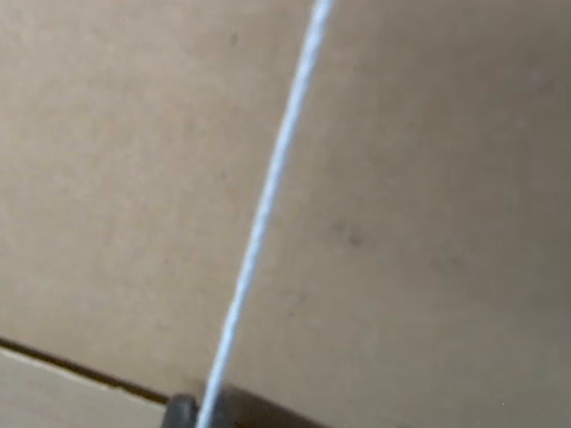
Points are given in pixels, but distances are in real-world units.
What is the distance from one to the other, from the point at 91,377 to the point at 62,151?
0.166 feet

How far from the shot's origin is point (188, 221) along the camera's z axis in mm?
75

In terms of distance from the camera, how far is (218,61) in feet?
0.192

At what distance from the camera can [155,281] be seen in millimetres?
83

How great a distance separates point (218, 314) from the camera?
0.085m

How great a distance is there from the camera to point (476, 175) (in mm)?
60

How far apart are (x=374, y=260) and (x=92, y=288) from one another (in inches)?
1.84

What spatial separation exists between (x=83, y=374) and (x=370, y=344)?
5.8 cm

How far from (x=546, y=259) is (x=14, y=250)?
0.253ft

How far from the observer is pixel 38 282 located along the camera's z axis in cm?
9.1

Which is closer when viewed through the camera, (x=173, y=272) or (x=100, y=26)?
(x=100, y=26)

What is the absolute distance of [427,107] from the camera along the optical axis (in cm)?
5.7

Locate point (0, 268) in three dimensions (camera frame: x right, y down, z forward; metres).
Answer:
(-0.051, 0.009, 0.091)

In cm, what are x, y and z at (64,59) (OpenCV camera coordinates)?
(-2.8, -1.8, 6.2)

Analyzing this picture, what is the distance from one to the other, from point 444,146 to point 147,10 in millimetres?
35

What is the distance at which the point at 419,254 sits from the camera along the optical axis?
68mm

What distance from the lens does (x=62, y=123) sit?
2.70 inches

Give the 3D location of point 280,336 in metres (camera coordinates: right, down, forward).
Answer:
(-0.002, 0.016, 0.084)

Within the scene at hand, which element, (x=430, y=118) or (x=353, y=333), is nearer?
(x=430, y=118)

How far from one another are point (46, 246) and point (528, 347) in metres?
0.069
